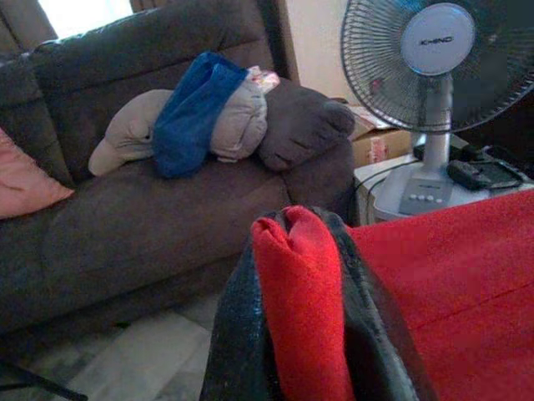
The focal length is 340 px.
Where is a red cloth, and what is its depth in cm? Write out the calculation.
Position in the image: (297, 263)
Endpoints: (265, 314), (341, 300)
Size in pixels = √((341 − 265)² + (314 − 300)²) = 77 px
True size ≈ 1.4 cm
Depth = focal length × true size ÷ size in pixels = 340 × 1.4 ÷ 77 = 6.2 cm
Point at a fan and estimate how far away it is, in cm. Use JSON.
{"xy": [435, 67], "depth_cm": 52.5}
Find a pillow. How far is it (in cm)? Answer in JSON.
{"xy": [309, 123], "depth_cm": 87.0}
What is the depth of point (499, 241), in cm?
9.6
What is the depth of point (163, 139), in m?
0.914
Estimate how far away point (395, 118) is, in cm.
64.9
